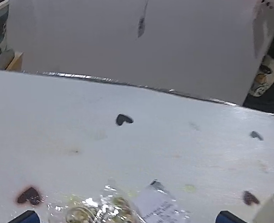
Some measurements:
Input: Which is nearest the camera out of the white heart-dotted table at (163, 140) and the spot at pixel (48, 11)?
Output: the white heart-dotted table at (163, 140)
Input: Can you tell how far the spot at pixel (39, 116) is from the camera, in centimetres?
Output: 38.3 cm
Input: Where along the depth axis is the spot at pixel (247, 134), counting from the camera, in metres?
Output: 0.467 m
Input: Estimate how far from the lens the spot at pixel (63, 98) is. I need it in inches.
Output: 17.1 in
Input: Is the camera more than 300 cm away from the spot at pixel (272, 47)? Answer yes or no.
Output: no
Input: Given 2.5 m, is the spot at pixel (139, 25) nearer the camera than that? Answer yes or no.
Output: yes
